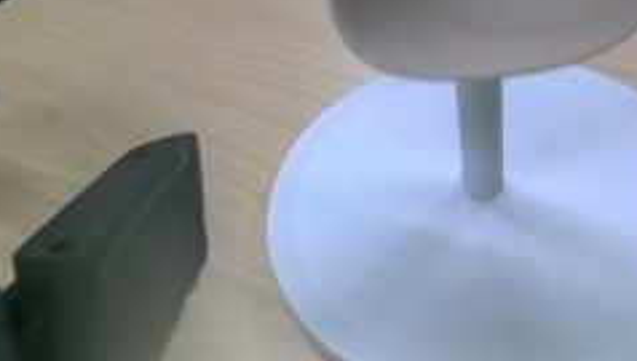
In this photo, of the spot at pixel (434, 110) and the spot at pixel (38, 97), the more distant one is the spot at pixel (38, 97).
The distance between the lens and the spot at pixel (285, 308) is two hundred sixty-one millimetres.
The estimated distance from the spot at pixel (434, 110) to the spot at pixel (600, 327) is one hundred forty-six millimetres.
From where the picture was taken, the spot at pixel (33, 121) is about four hundred twelve millimetres away.
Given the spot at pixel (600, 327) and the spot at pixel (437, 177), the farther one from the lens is the spot at pixel (437, 177).
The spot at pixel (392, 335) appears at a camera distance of two hundred twenty-nine millimetres.
